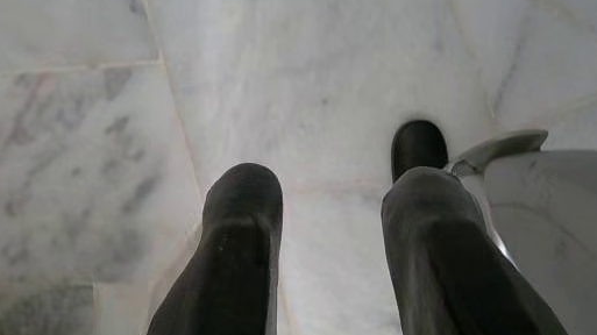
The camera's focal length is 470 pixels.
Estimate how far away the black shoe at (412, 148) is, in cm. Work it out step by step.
Physical size: about 6.6 cm
Edges: (392, 154), (444, 139)
Size in the image = sqrt((444 - 392)^2 + (154 - 139)^2) = 54 px
Distance from the camera = focal length * physical size / size in the image = 470 * 6.6 / 54 = 57.4 cm
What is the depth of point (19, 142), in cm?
66.9
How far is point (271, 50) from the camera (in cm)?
60.1
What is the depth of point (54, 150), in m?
0.664
